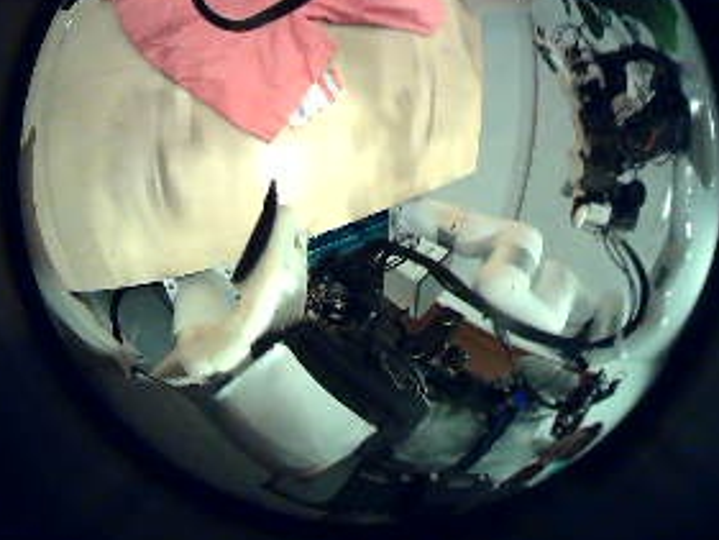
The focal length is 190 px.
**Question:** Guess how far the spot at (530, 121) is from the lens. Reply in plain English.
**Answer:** The distance from the camera to the spot at (530, 121) is 53.8cm.

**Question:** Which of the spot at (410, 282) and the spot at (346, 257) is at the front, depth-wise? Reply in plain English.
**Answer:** Comparing the spot at (410, 282) with the spot at (346, 257), the nearer to the camera is the spot at (346, 257).

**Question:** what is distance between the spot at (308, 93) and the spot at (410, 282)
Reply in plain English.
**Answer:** Measured point to point, the spot at (308, 93) and the spot at (410, 282) are 115.1cm apart.

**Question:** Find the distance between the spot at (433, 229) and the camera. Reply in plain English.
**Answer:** The range from the camera to the spot at (433, 229) is 39.1cm.

